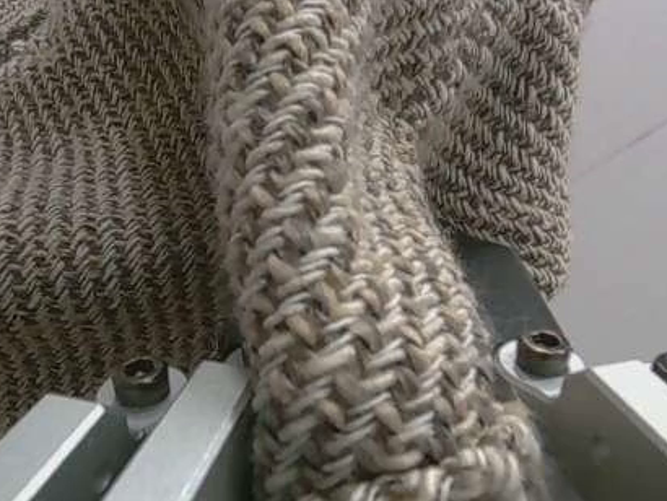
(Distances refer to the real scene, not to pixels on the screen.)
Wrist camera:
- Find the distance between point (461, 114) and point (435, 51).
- About 1.7 centimetres
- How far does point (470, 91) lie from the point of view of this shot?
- About 14.3 centimetres
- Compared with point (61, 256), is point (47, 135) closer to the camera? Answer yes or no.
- No
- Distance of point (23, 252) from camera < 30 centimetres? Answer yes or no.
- Yes
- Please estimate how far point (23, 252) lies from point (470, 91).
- About 11.3 centimetres
